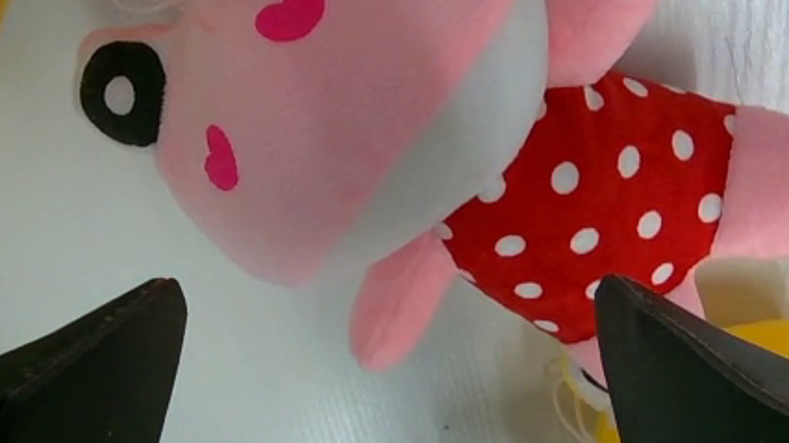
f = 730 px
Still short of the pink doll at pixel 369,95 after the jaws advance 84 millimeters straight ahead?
no

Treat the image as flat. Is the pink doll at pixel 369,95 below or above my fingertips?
above

